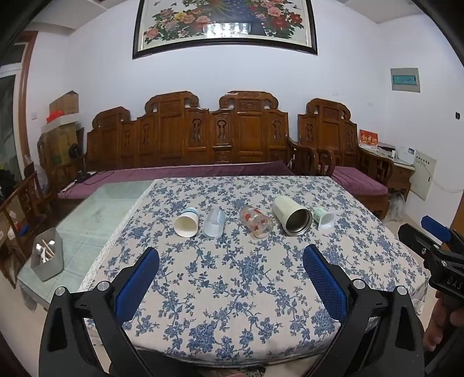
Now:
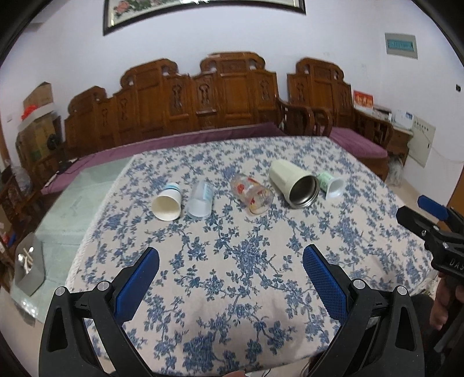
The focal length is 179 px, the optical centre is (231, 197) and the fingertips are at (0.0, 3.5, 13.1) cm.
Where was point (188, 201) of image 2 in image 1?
[204, 224]
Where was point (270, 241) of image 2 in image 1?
[267, 259]
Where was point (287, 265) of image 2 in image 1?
[279, 277]
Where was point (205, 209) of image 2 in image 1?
[217, 231]
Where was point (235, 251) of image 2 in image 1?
[238, 264]
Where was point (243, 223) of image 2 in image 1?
[247, 244]
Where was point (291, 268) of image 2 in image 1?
[282, 279]
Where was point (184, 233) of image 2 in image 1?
[198, 248]
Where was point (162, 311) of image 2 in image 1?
[175, 303]
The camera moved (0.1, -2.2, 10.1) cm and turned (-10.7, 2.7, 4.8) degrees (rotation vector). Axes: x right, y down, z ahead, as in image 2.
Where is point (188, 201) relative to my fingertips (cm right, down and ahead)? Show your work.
Match in image 1: (204, 224)
Lens distortion: small
Without the rotation = (204, 224) rotated by (10.7, -2.7, -4.8) degrees = (197, 193)
Disparity in x = 197 - 188 = 9 px, too small to triangulate
Estimated depth ~ 38.0 cm
Right of the camera ~ -9.4 cm
Down from the camera ~ 1.0 cm
Offset = (right, down, depth) - fingertips = (-9.4, 1.0, 38.0) - (0.0, 3.5, 13.1) = (-9.4, -2.5, 24.9) cm
Between the fingers? no
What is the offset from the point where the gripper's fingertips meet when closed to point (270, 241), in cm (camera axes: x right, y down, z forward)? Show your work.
Match in image 1: (267, 259)
Lens distortion: too large to triangulate
Estimated depth ~ 34.2 cm
Right of the camera ~ 7.7 cm
Down from the camera ~ 8.8 cm
Offset = (right, down, depth) - fingertips = (7.7, 8.8, 34.2) - (0.0, 3.5, 13.1) = (7.7, 5.3, 21.1) cm
Between the fingers? no
